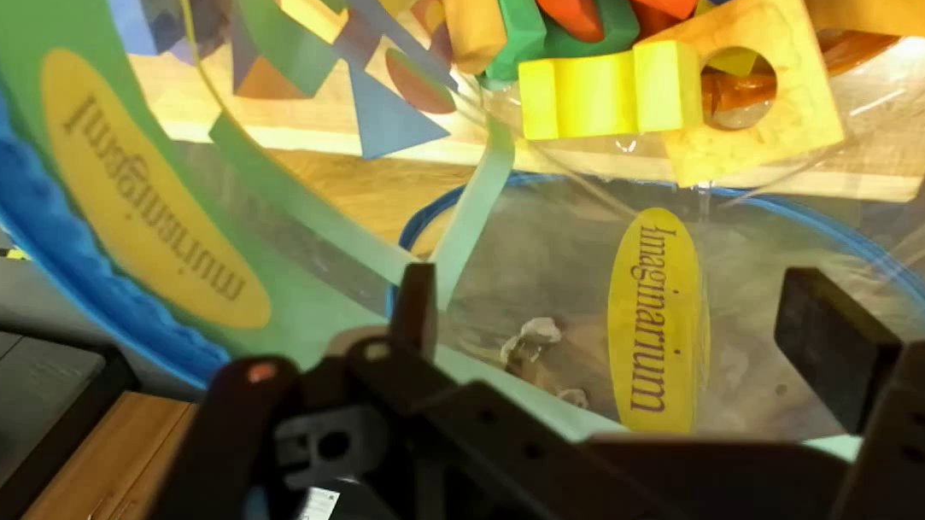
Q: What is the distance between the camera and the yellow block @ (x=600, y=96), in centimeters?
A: Approx. 28.9 cm.
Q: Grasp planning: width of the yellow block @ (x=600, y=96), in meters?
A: Approx. 0.036 m.
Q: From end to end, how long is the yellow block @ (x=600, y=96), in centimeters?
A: Approx. 8.1 cm.
